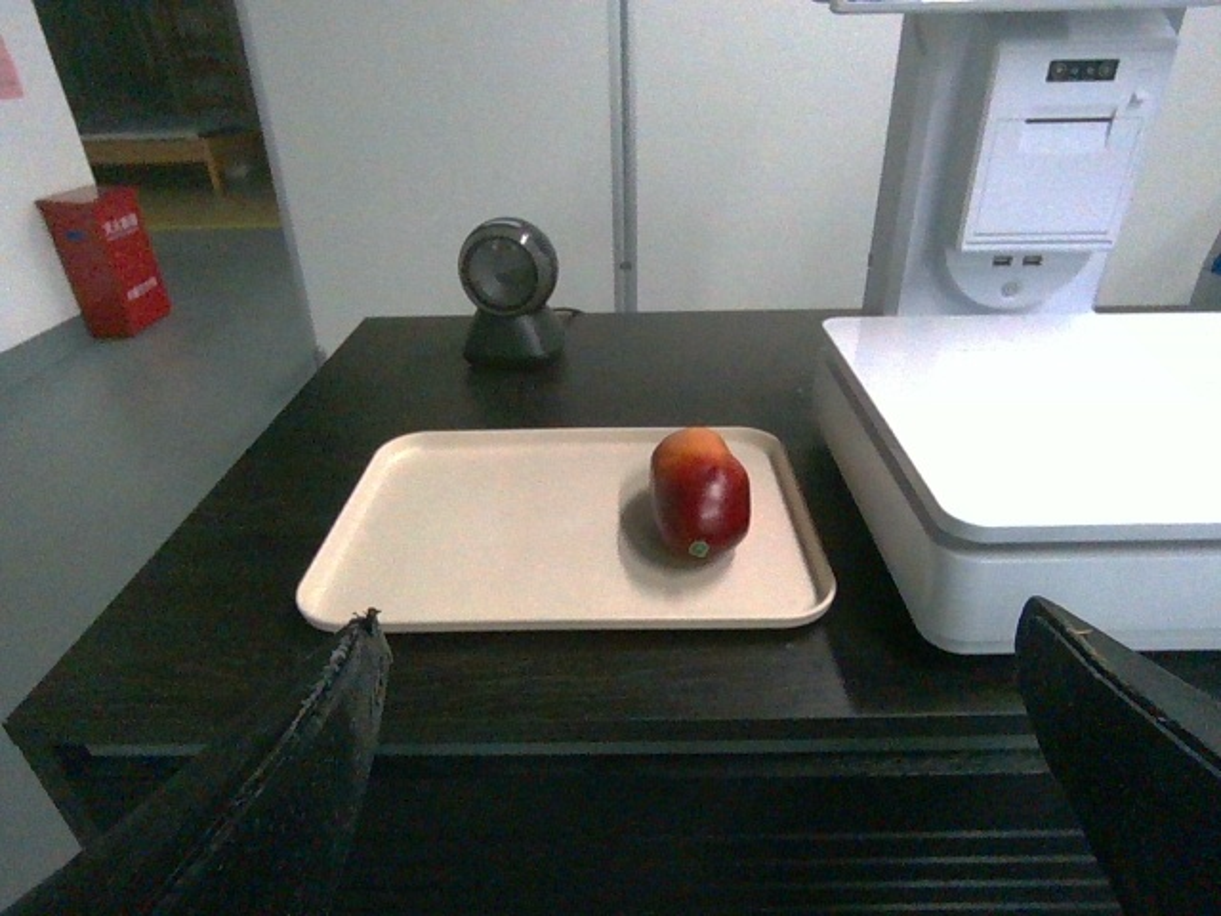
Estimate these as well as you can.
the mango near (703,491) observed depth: 44.1 centimetres
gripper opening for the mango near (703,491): 5.9 centimetres
